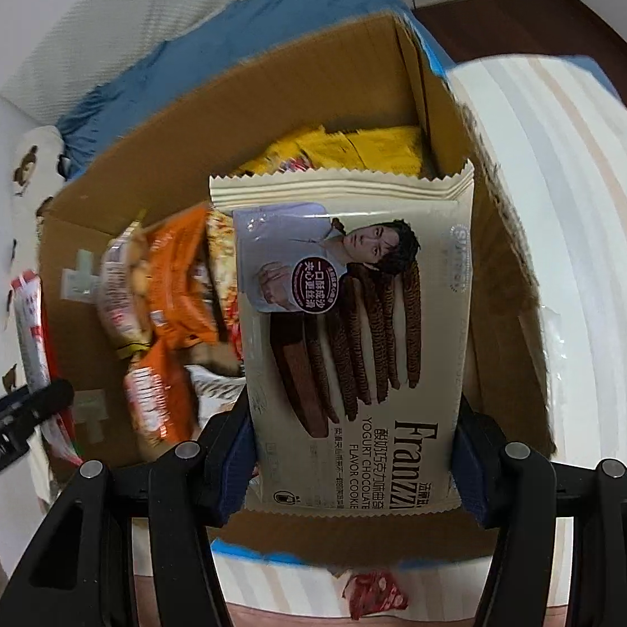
What's the actual width across the beige Franzzi cookie packet at column 354, row 265? A rough figure will do. Spell it out.
six centimetres
Which one is closer up, the box at column 364, row 73 or the beige Franzzi cookie packet at column 354, row 265?
the beige Franzzi cookie packet
please estimate depth for the red snack packet at column 374, row 591
A rough figure will do. Spell it out.
nineteen centimetres
